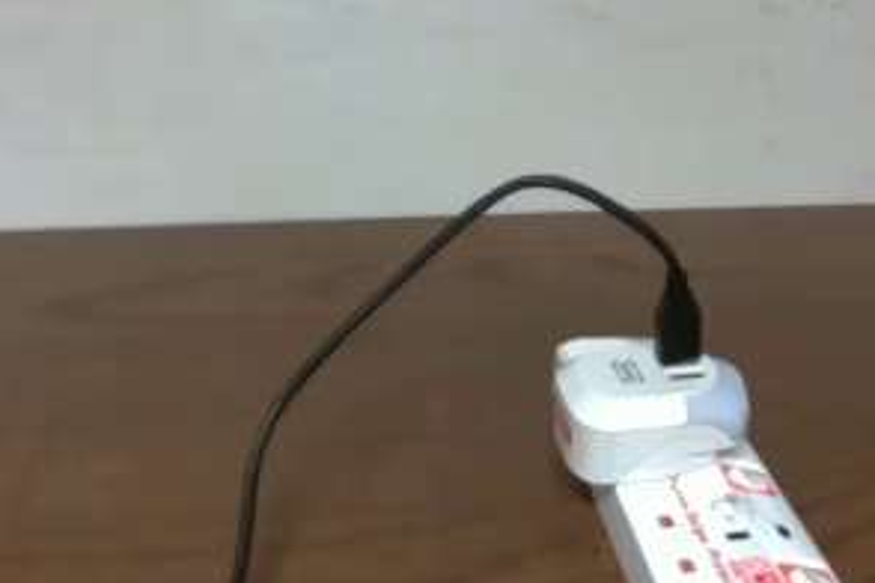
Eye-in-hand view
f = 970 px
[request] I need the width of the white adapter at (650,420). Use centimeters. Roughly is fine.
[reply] about 5 cm
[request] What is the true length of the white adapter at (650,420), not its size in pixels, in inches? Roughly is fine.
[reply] about 3 in
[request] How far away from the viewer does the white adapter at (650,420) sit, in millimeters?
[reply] about 341 mm
